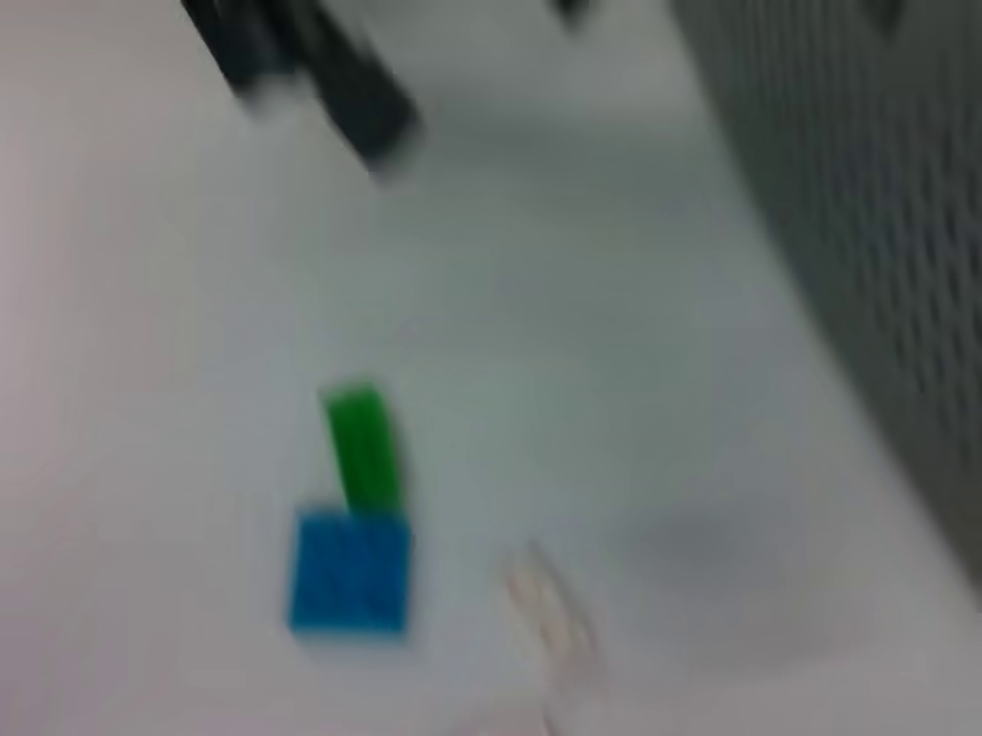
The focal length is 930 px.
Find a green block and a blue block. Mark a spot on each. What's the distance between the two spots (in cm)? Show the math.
Green block: at (356, 414), depth ≈ 25.7 cm
Blue block: at (353, 555), depth ≈ 24.3 cm
Gap in the image plane ≈ 3.6 cm
Depth gap = 25.7 − 24.3 = 1.4 cm
Straight-line distance = √(gap in the image plane² + depth gap²) = √(3.6² + 1.4²) = 3.9 cm
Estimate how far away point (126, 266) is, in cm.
28.2
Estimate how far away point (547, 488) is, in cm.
26.0
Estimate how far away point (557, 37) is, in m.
0.313
